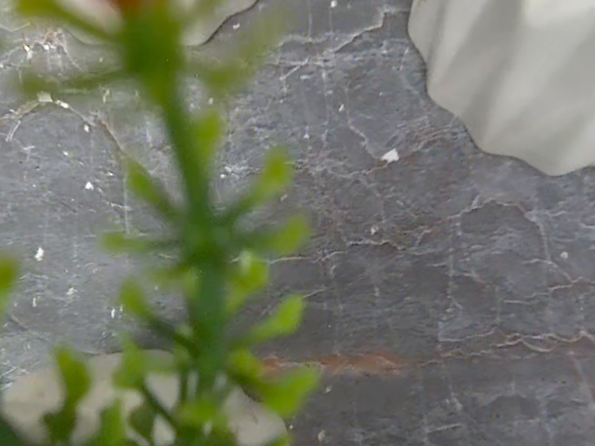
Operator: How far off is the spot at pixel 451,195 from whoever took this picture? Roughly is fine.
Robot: Approximately 0.17 metres.
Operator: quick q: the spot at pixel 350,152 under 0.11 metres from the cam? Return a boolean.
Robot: False
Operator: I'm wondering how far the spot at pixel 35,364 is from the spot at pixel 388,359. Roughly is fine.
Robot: Just about 0.11 metres.
